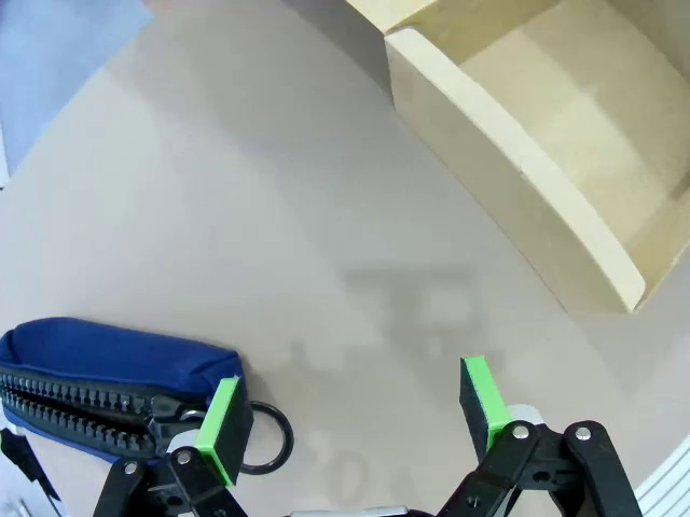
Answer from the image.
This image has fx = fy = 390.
Point 322,390 appears at a camera distance of 249 millimetres.
The estimated depth of point 502,263 from the camera is 239 millimetres.
Of point 356,110 and point 487,190, the more distant from the viewpoint is point 356,110.
Point 235,302 appears at a camera distance of 264 millimetres.
The depth of point 547,292 is 232 millimetres.
